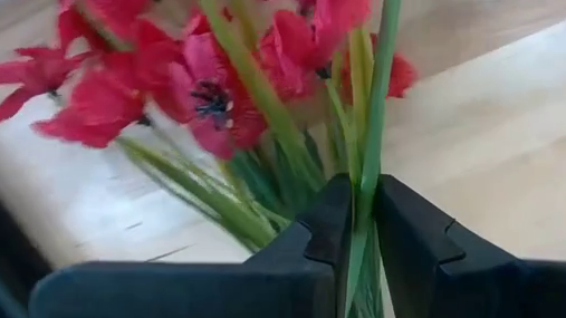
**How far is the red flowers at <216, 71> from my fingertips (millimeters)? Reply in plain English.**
approx 60 mm

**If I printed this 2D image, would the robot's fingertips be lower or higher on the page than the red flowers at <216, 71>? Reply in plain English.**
The robot's fingertips are lower in the 2D image.

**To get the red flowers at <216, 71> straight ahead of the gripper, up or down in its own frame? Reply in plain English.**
Move up.

